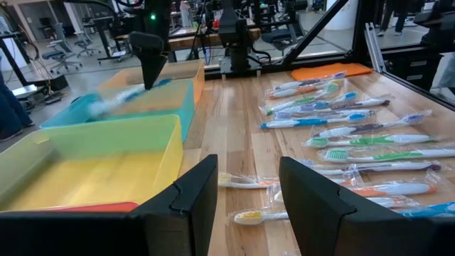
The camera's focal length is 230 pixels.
Prompt: In normalised coordinates running from -1 at the right edge to +1 at the left edge, is the toothbrush @ (402, 139)'s horizontal coordinate negative or positive? Answer in JSON.
Response: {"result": "negative"}

Prompt: Should a rope on the yellow tray @ (104, 162) be pulled leftwards to centre it in the frame? Answer in JSON.
Response: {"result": "no"}

Prompt: If arms enter from the left and right edges of the photo and the nearer arm always does the grasp, should the right arm take the toothbrush @ (402, 139)? Answer in JSON.
Response: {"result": "yes"}

Prompt: If the two vertical halves of the frame changed places, would the part of the yellow tray @ (104, 162) be found to the right of the centre line? Answer in JSON.
Response: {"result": "yes"}

